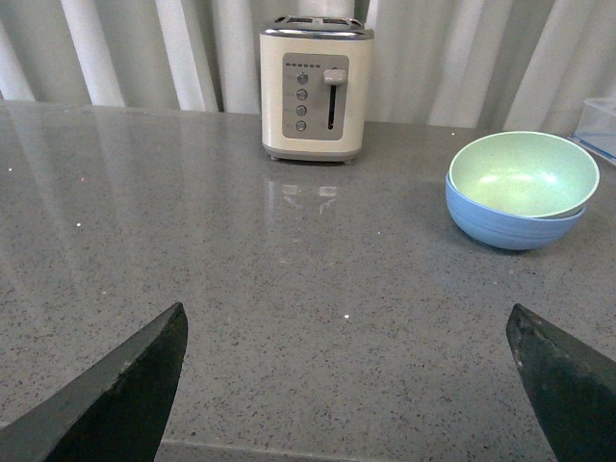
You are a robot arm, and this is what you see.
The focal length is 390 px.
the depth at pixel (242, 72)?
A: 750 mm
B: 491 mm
A

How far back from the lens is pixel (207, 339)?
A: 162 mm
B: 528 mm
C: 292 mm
C

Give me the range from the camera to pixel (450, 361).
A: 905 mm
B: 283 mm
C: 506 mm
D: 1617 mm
B

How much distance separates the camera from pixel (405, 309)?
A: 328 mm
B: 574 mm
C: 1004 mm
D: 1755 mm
A

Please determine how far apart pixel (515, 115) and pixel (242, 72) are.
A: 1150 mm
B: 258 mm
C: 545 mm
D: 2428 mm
C

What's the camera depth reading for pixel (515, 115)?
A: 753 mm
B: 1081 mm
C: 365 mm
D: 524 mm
A

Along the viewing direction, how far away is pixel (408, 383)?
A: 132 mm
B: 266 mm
B

